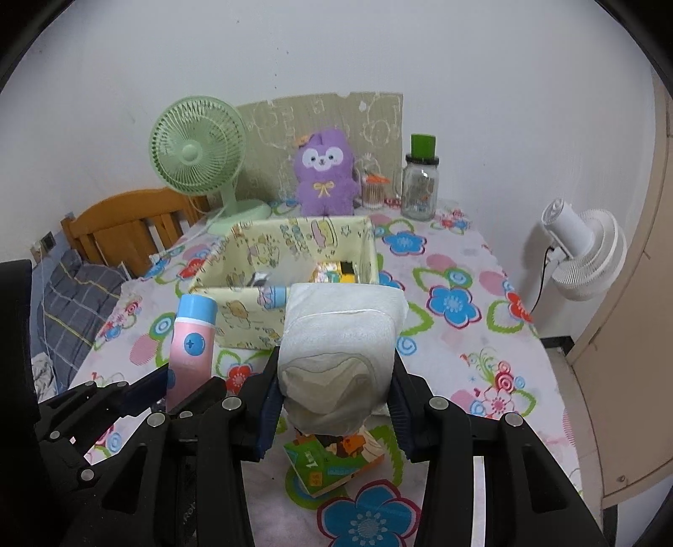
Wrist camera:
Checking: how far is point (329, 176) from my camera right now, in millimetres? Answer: 517mm.
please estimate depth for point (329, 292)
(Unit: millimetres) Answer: 131mm.
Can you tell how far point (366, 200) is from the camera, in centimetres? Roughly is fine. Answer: 59cm.
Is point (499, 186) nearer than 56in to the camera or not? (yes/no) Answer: Yes.
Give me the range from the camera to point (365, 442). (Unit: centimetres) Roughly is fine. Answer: 19cm.
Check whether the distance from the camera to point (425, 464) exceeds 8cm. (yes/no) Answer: Yes.
